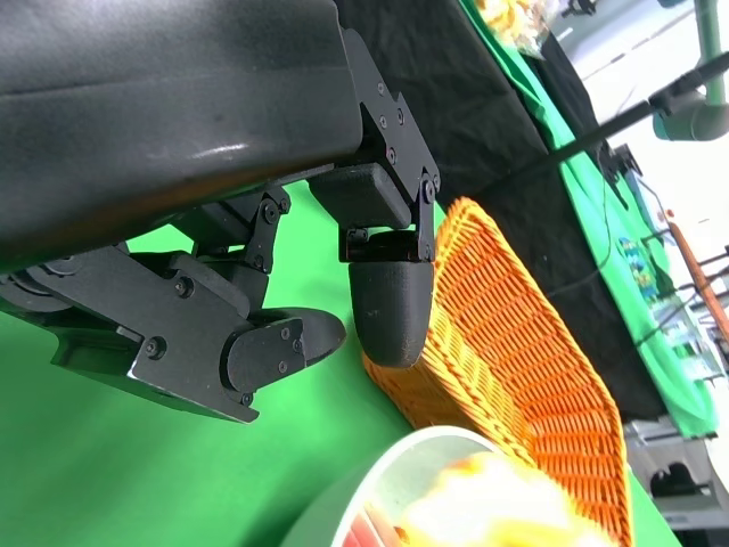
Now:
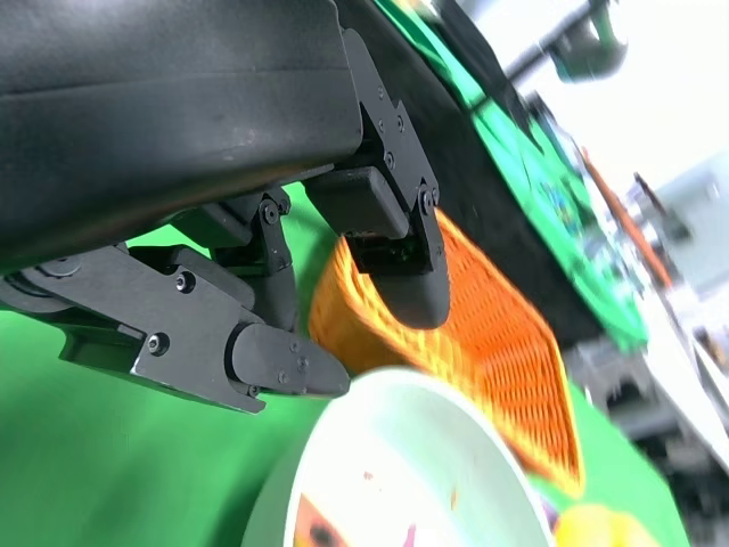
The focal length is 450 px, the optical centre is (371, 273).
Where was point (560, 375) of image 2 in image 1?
[620, 455]
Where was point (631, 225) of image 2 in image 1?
[713, 300]
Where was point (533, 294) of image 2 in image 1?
[593, 355]
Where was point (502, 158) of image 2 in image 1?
[584, 209]
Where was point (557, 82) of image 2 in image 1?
[652, 137]
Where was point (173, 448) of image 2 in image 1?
[210, 458]
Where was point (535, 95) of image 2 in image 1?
[625, 148]
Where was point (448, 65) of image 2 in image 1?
[542, 105]
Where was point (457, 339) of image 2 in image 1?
[511, 392]
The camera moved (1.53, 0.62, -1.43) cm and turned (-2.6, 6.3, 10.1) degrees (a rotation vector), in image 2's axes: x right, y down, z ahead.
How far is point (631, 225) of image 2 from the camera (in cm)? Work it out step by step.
Same point in image 1: (713, 300)
Lens distortion: small
With the camera's turn undone = (713, 300) rotated by (2.6, -6.3, -10.1) degrees = (639, 226)
Disparity in x = 639 - 631 = 8 px, too small to triangulate
Depth by eye: about 100.0 cm
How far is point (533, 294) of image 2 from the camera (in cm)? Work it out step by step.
Same point in image 1: (593, 355)
Lens distortion: small
With the camera's turn undone = (593, 355) rotated by (2.6, -6.3, -10.1) degrees = (542, 297)
Disparity in x = 542 - 533 = 9 px, too small to triangulate
Depth by eye: about 93.4 cm
